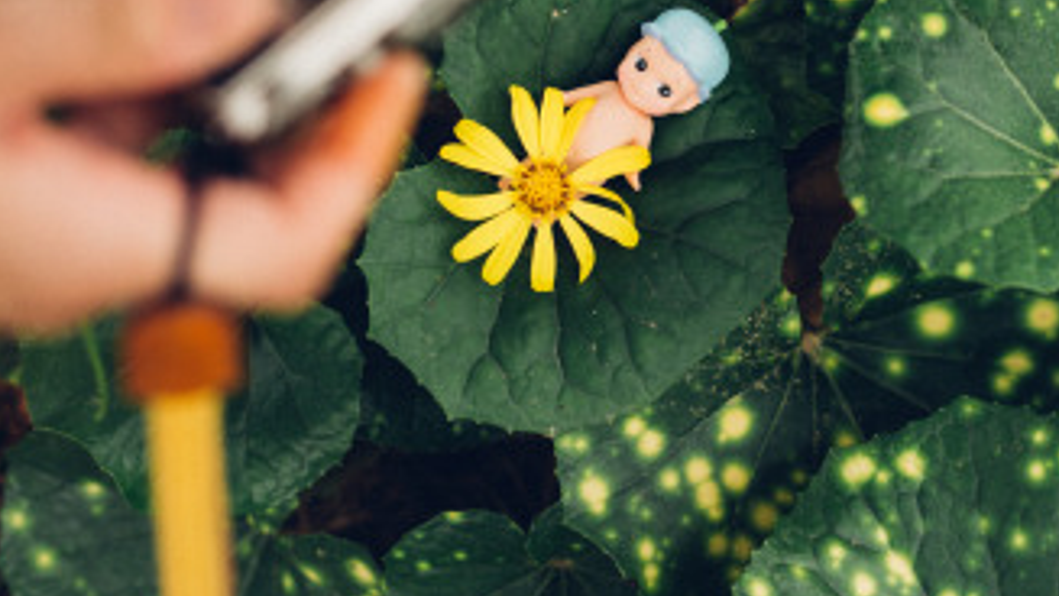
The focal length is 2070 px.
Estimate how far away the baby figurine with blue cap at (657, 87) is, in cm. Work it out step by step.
Edges: (566, 162), (721, 34)
Real size ≈ 5.8 cm
Size in pixels = √((721 - 566)² + (162 - 34)²) = 201 px
Depth = focal length × real size / size in pixels = 2070 × 5.8 / 201 = 59.7 cm
